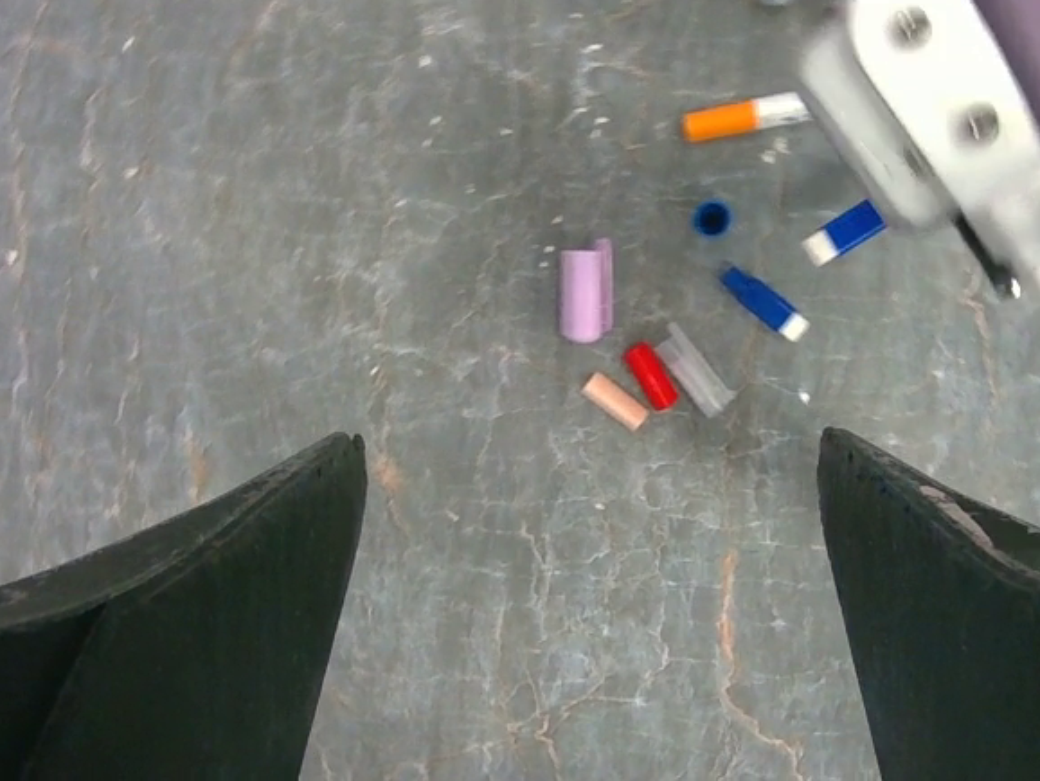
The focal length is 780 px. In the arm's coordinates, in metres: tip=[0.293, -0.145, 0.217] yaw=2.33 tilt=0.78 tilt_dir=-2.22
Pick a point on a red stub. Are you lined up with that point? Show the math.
Red stub: at (646, 368)
Spot straight below the gripper: (664, 343)
Offset right in the image: about -0.007 m
Offset up in the image: about -0.011 m
Image right, in the arm's axes = (cos(yaw), sin(yaw)) = (cos(2.33), sin(2.33)) = (-0.688, 0.725)
Image up, in the arm's axes = (-sin(yaw), cos(yaw)) = (-0.725, -0.688)
Move = offset right * image right + offset up * image up = -0.007 * (-0.688, 0.725) + (-0.011) * (-0.725, -0.688) = (0.013, 0.002) m
Goal = tip + move = (0.293, -0.145) + (0.013, 0.002) = (0.306, -0.143) m
Length of the move = sqrt(0.013^2 + 0.002^2) = 0.013 m
Lined up (within 0.02 m)? 0.013 < 0.02, so yes
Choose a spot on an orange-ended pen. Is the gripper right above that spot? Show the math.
Orange-ended pen: at (747, 114)
Spot straight below the gripper: (664, 343)
Offset right in the image: about 0.035 m
Offset up in the image: about 0.098 m
Image right, in the arm's axes = (cos(yaw), sin(yaw)) = (cos(2.33), sin(2.33)) = (-0.688, 0.725)
Image up, in the arm's axes = (-sin(yaw), cos(yaw)) = (-0.725, -0.688)
Move = offset right * image right + offset up * image up = 0.035 * (-0.688, 0.725) + 0.098 * (-0.725, -0.688) = (-0.095, -0.042) m
Goal = tip + move = (0.293, -0.145) + (-0.095, -0.042) = (0.198, -0.187) m
Length of the move = sqrt((-0.095)^2 + (-0.042)^2) = 0.104 m
Lined up (within 0.02 m)? 0.104 >= 0.02, so no
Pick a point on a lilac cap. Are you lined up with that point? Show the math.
Lilac cap: at (583, 263)
Spot straight below the gripper: (664, 343)
Offset right in the image: about -0.033 m
Offset up in the image: about 0.036 m
Image right, in the arm's axes = (cos(yaw), sin(yaw)) = (cos(2.33), sin(2.33)) = (-0.688, 0.725)
Image up, in the arm's axes = (-sin(yaw), cos(yaw)) = (-0.725, -0.688)
Move = offset right * image right + offset up * image up = -0.033 * (-0.688, 0.725) + 0.036 * (-0.725, -0.688) = (-0.003, -0.049) m
Goal = tip + move = (0.293, -0.145) + (-0.003, -0.049) = (0.290, -0.194) m
Length of the move = sqrt((-0.003)^2 + (-0.049)^2) = 0.049 m
Lined up (within 0.02 m)? 0.049 >= 0.02, so no
